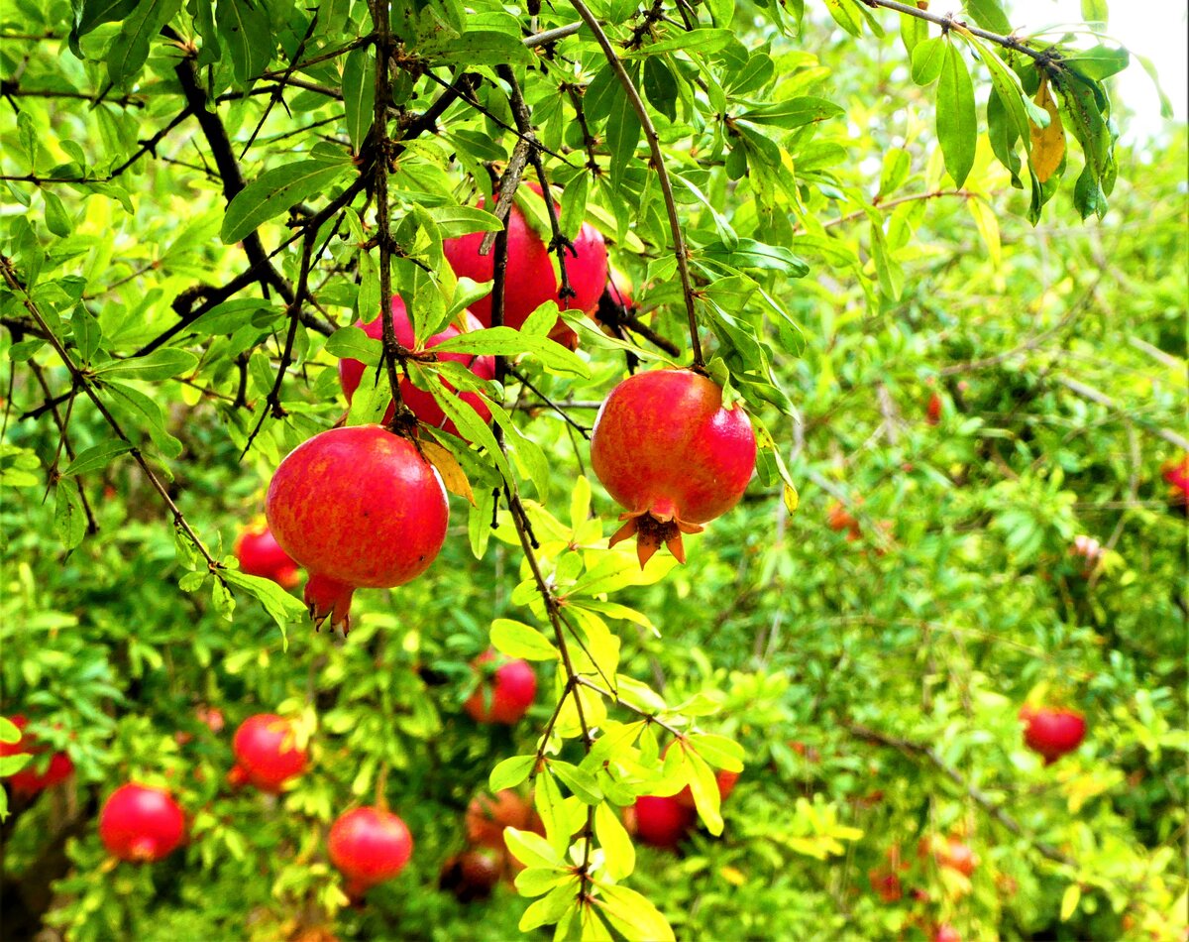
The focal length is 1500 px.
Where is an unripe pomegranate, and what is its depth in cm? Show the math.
Position in the image: (356, 515)
Endpoints: (315, 622), (386, 432)
Span in pixels = sqrt((386 - 315)^2 + (622 - 432)^2) = 203 px
Physical span ≈ 9.0 cm
Depth = focal length * physical span / span in pixels = 1500 * 9.0 / 203 = 66.5 cm
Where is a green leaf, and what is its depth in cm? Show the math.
Position in the image: (956, 115)
Endpoints: (952, 44), (959, 185)
Span in pixels = sqrt((959 - 952)^2 + (185 - 44)^2) = 141 px
Physical span ≈ 6.6 cm
Depth = focal length * physical span / span in pixels = 1500 * 6.6 / 141 = 70.2 cm
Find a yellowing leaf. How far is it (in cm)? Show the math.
Position in the image: (1046, 137)
Endpoints: (1045, 180), (1046, 78)
Span in pixels = sqrt((1046 - 1045)^2 + (180 - 78)^2) = 102 px
Physical span ≈ 4.9 cm
Depth = focal length * physical span / span in pixels = 1500 * 4.9 / 102 = 72.1 cm
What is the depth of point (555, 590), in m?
0.855
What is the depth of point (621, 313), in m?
0.881
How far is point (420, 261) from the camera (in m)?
0.679
